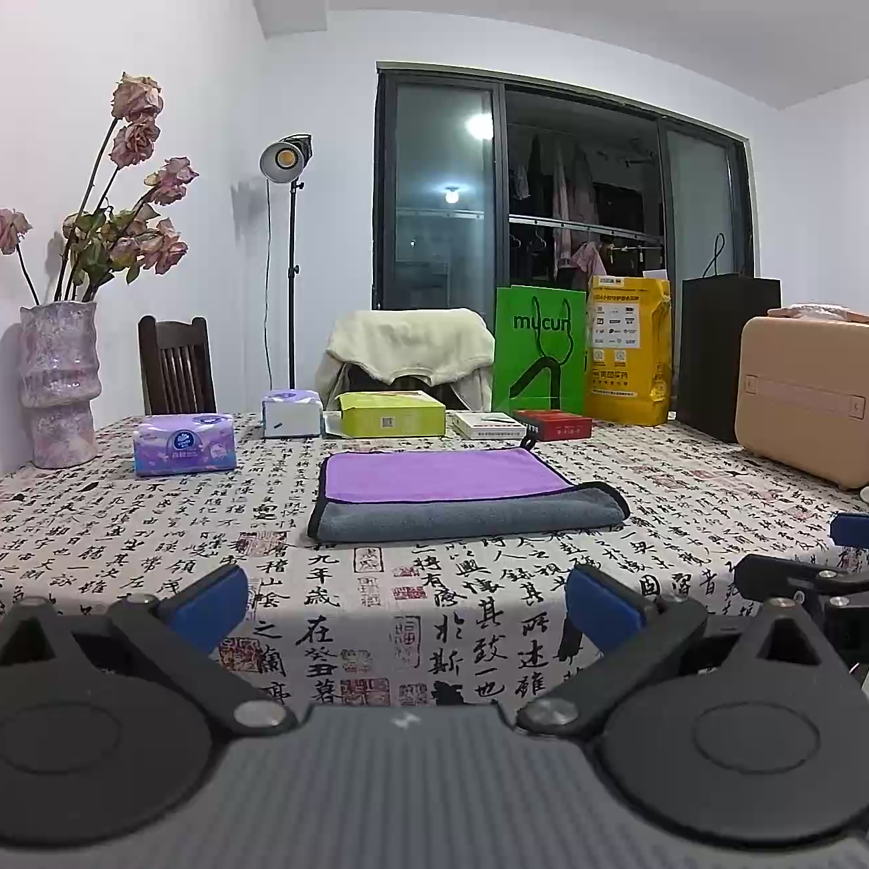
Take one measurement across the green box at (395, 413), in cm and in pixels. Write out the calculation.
True size ≈ 17.1 cm
Endpoints: (340, 415), (445, 413)
Apparent size = √((445 - 340)² + (415 - 413)²) = 105 px
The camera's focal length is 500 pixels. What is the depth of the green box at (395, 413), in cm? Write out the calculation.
Depth = focal length × true size / apparent size = 500 × 17.1 / 105 = 81.4 cm
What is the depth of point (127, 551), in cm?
37.0
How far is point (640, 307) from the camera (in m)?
0.90
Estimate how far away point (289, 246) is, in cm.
199.2
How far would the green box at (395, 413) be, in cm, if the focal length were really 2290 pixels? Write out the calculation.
Depth = focal length × true size / apparent size = 2290 × 17.1 / 105 = 372.9 cm
